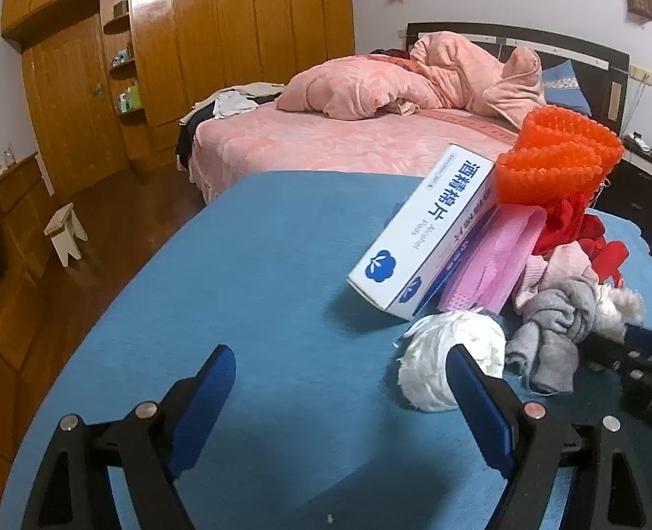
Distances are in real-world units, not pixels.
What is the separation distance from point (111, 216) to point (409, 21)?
304.1 cm

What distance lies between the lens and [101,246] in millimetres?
1470

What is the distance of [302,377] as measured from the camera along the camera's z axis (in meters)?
0.171

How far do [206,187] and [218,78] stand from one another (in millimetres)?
1894

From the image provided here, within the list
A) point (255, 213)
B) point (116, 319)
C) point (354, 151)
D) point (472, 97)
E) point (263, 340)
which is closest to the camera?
point (263, 340)

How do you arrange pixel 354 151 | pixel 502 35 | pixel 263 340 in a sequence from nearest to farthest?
pixel 263 340, pixel 354 151, pixel 502 35

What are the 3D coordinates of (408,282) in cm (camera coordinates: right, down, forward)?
(4.3, 0.9, 15.3)

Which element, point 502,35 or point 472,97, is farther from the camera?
point 502,35

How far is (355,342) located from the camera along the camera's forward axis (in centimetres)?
18.8

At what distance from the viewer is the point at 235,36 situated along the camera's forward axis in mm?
2172

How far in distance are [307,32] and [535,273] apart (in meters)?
3.409

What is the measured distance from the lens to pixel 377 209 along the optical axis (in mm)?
317

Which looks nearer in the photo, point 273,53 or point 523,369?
point 523,369

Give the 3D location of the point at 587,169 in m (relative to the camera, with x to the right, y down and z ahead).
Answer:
(0.131, -0.050, 0.106)

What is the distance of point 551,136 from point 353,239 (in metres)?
0.190

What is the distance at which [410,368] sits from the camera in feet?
0.471

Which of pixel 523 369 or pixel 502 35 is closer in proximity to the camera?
pixel 523 369

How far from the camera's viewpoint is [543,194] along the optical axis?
138 mm

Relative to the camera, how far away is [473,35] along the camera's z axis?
165.2 cm

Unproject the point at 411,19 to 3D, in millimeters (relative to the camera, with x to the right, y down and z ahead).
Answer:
(762, -2323, 2073)

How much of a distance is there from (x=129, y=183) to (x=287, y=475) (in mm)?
2949

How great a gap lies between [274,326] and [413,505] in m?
0.144

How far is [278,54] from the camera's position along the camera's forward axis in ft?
8.235
